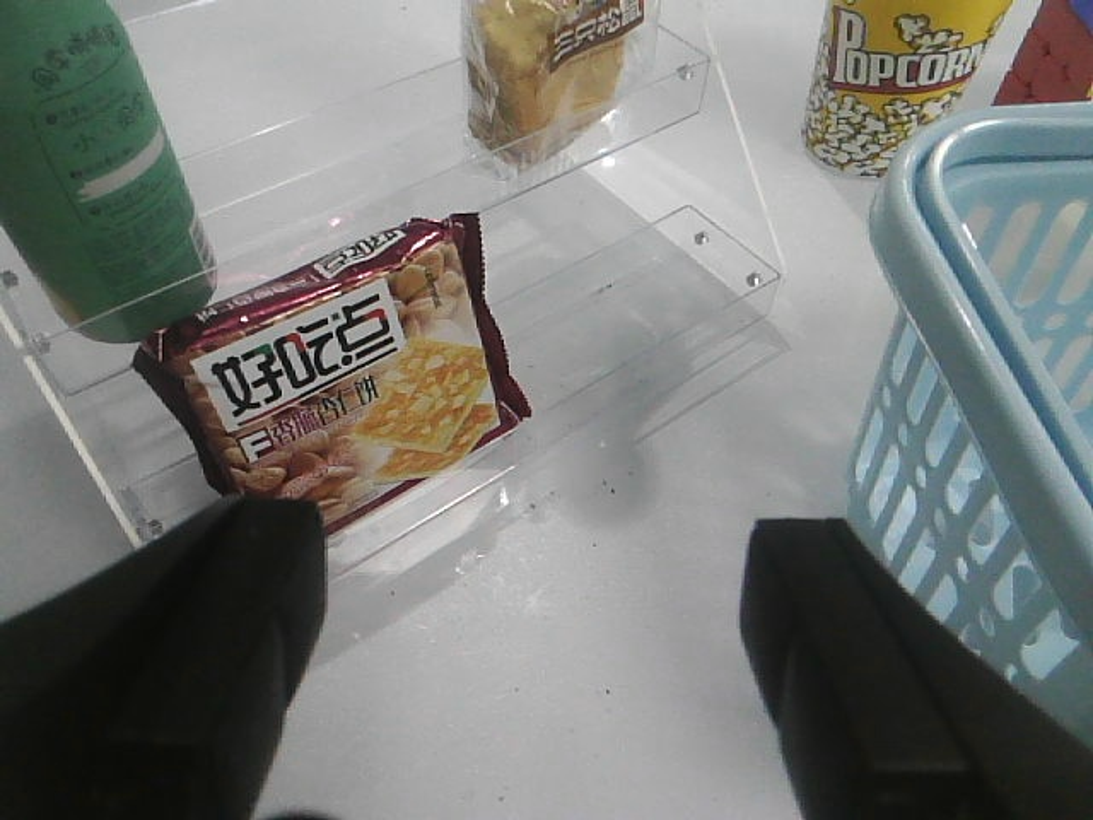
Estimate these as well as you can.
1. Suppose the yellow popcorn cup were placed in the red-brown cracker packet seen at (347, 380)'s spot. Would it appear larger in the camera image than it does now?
Yes
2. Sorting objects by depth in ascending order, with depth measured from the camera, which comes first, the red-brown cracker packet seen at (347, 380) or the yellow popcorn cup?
The red-brown cracker packet
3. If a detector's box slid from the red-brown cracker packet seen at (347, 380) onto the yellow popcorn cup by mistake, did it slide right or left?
Right
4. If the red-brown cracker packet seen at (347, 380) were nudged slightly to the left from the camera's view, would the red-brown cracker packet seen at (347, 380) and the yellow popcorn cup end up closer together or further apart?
Further apart
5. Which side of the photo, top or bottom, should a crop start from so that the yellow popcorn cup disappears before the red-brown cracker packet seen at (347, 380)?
Top
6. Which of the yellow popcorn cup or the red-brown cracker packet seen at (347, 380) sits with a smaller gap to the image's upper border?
The yellow popcorn cup
